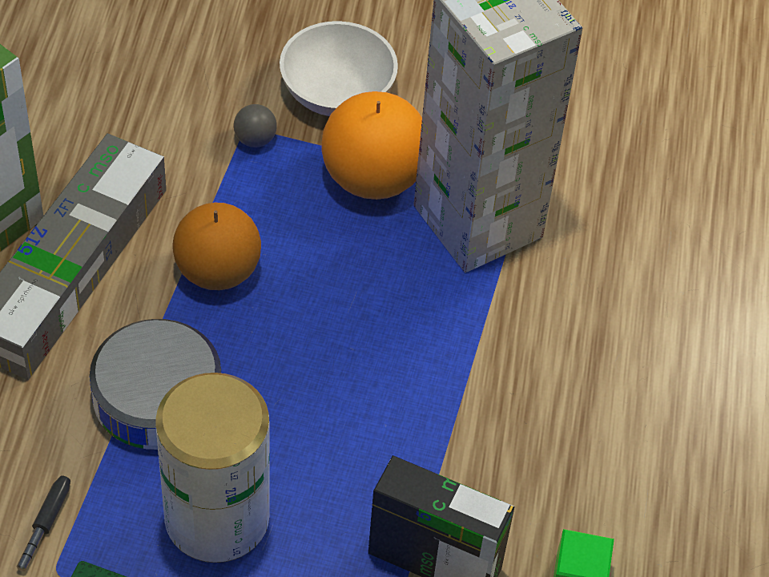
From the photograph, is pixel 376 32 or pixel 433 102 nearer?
pixel 433 102

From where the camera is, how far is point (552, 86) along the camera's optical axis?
1.196 meters

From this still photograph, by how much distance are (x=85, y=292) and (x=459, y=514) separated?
32.7 cm

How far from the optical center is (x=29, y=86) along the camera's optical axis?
1.399 m

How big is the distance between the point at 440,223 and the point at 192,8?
0.290 m

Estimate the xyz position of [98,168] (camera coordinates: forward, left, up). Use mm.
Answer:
(1305, 199, 83)

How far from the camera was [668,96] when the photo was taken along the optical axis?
1.424 m

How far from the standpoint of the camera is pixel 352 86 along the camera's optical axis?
4.622 ft

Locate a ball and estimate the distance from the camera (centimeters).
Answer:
(255, 125), 135.0 centimeters

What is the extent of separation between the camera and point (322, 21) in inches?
57.21

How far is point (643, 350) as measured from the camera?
1.284 meters

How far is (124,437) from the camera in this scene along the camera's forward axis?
1.208 metres

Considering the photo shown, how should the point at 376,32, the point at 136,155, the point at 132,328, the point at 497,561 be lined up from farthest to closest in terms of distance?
1. the point at 376,32
2. the point at 136,155
3. the point at 132,328
4. the point at 497,561

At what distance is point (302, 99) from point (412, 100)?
0.092 m

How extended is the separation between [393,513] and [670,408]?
0.233 meters

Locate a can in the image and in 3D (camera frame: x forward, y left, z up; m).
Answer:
[145,375], at (1.210, 0.154, -0.056)

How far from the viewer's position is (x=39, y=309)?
1.232 meters

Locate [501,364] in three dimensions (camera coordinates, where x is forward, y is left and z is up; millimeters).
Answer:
(1271, -79, -51)

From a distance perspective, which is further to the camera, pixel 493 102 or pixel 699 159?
pixel 699 159
